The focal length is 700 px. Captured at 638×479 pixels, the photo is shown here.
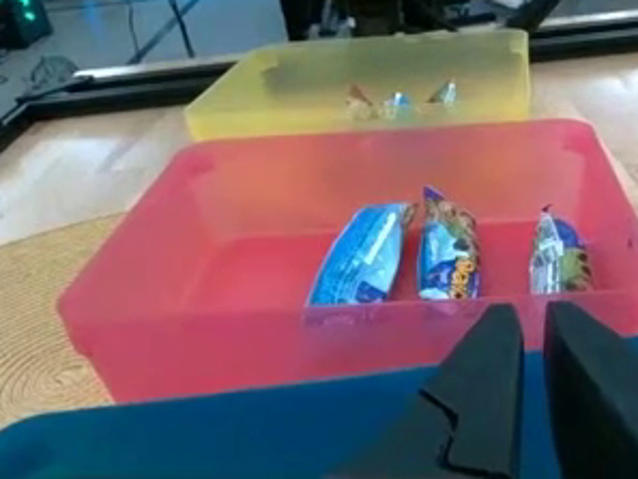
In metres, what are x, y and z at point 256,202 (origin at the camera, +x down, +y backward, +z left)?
(-0.025, -0.487, 0.039)

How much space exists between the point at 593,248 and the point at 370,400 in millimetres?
194

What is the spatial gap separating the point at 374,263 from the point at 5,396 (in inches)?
8.22

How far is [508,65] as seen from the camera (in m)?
0.606

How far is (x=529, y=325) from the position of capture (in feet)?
0.917

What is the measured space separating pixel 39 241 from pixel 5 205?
98 millimetres

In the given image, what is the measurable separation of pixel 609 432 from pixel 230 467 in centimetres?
21.4

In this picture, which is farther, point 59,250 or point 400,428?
point 59,250

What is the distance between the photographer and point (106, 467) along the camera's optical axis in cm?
27.2

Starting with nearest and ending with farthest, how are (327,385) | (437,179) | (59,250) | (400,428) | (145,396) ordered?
(400,428)
(327,385)
(145,396)
(437,179)
(59,250)

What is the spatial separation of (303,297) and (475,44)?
13.43 inches

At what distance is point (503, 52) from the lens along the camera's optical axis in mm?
622

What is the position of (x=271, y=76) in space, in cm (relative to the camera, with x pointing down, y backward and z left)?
(-15.6, -67.8, 4.2)

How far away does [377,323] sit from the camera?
292mm

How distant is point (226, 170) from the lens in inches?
18.83

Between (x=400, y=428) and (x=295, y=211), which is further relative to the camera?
(x=295, y=211)

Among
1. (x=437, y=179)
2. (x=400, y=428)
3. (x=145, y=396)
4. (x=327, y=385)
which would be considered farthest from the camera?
(x=437, y=179)

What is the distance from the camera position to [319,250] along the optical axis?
0.472 meters

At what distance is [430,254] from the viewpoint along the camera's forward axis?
388 mm

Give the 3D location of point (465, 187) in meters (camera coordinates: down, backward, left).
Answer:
(-0.034, -0.452, -0.097)

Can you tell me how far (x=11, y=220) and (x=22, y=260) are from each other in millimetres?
80

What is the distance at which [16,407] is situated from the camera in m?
0.407

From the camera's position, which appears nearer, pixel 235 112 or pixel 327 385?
pixel 327 385
